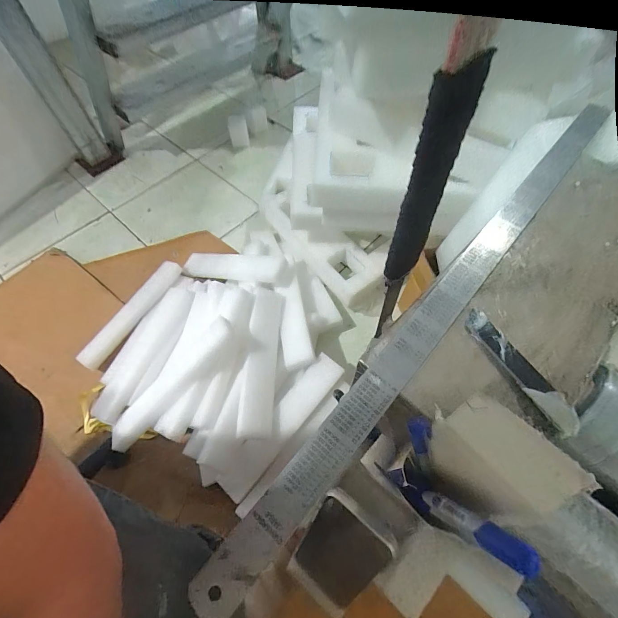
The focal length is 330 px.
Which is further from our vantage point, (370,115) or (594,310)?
(370,115)

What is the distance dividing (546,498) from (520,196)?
26.6 centimetres

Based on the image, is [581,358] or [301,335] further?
[301,335]

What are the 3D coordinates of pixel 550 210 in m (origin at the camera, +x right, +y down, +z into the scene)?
(0.232, -0.095, 0.315)

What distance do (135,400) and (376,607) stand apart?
638 mm

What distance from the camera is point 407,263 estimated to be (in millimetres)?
218

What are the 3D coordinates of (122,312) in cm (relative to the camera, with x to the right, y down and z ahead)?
(-55.5, 1.3, 97.4)

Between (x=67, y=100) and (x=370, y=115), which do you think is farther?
(x=67, y=100)

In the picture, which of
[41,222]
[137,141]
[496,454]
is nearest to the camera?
[496,454]

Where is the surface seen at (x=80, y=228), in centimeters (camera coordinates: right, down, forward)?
(-82.2, -28.8, 118.6)

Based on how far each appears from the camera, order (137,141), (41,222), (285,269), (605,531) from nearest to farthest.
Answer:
1. (605,531)
2. (285,269)
3. (41,222)
4. (137,141)

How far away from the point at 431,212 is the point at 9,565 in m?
0.29

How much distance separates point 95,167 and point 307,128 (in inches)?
36.77

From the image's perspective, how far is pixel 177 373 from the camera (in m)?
0.75

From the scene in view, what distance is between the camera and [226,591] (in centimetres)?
18.0

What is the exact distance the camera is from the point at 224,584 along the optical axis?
0.18m

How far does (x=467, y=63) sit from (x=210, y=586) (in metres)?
0.28

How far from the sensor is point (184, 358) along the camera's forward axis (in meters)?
0.75

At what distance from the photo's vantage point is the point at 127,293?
1055 mm

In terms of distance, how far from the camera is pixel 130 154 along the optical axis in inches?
53.68

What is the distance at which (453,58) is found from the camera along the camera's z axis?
0.408 ft

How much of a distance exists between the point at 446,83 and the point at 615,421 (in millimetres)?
249

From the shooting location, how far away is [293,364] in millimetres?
804
